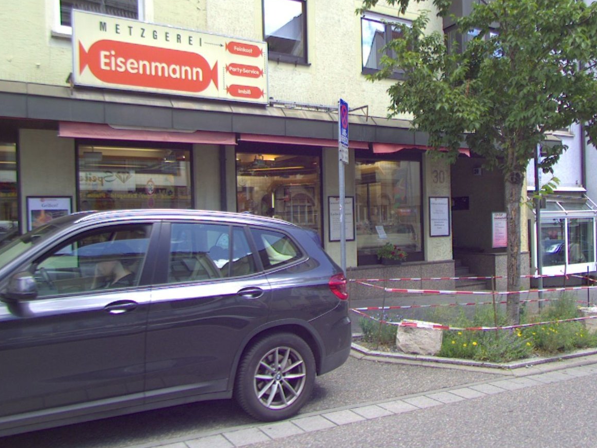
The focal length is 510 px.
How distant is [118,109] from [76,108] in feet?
1.81

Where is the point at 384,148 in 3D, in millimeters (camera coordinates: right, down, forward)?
(1634, -1382, 9651)

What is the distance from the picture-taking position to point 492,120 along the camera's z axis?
834 cm

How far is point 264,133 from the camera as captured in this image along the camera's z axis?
8.42m

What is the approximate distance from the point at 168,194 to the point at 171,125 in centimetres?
749

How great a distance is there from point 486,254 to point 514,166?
5964mm

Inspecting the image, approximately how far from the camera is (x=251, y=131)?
832cm

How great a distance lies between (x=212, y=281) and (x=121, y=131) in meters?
4.08

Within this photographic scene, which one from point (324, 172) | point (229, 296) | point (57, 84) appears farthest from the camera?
point (324, 172)

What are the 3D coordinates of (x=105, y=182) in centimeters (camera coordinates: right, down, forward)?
(-533, -109, 1399)

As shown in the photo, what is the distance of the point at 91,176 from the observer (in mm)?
13765

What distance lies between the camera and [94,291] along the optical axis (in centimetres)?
346

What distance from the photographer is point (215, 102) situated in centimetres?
804

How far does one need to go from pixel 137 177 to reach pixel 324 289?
11.1 meters

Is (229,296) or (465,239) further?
(465,239)

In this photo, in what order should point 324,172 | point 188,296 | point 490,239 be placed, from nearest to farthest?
point 188,296
point 324,172
point 490,239

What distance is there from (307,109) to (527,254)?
807 cm

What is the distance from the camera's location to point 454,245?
582 inches

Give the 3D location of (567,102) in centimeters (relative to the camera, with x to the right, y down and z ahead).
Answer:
(368, -159, 696)

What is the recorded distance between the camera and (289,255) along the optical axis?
447 centimetres

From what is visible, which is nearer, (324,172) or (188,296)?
(188,296)

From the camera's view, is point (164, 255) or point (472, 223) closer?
point (164, 255)

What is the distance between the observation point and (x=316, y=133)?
351 inches
